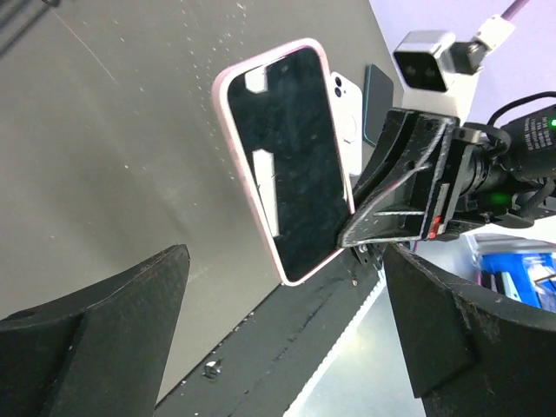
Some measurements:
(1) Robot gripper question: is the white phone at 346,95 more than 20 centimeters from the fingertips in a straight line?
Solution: yes
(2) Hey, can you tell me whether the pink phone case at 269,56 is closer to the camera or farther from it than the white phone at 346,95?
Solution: closer
